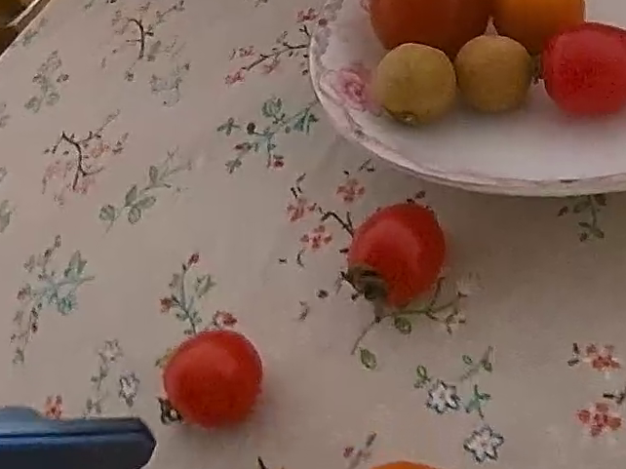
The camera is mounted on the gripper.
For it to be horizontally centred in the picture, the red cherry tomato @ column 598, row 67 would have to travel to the left.
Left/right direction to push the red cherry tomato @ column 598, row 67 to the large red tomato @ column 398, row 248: left.
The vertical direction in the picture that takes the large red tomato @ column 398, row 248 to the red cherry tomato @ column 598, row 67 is up.
